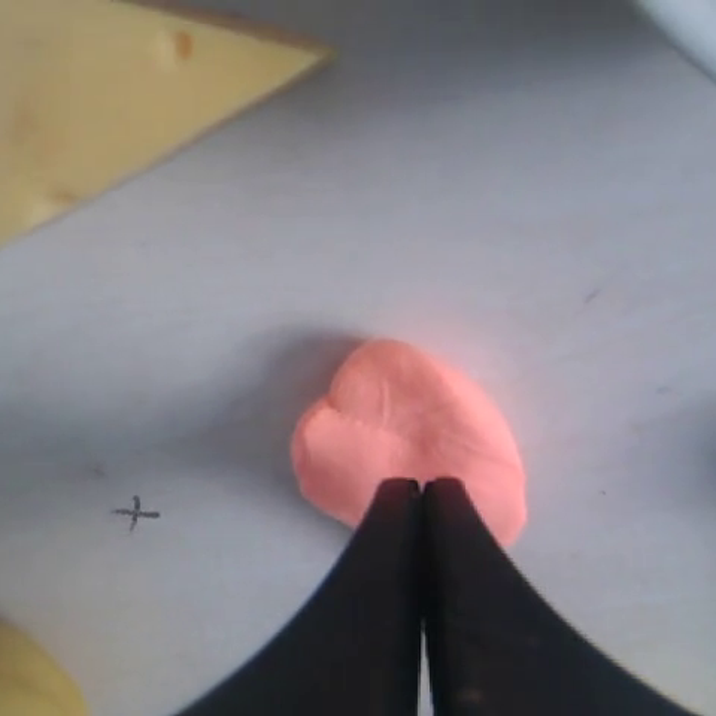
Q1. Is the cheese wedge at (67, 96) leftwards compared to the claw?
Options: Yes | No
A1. Yes

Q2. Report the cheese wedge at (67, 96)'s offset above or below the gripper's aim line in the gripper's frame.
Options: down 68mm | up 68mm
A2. up 68mm

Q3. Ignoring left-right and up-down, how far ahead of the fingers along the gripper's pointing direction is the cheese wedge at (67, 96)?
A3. 6mm

